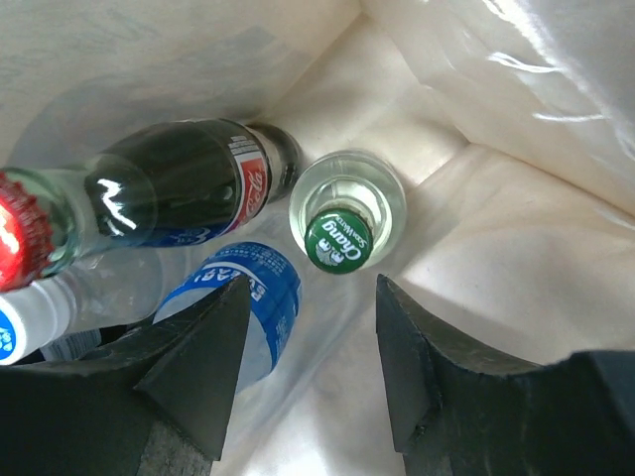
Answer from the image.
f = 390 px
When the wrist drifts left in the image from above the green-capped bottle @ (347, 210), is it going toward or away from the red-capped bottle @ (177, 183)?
toward
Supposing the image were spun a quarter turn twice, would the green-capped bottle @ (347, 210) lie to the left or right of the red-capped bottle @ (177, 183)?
left
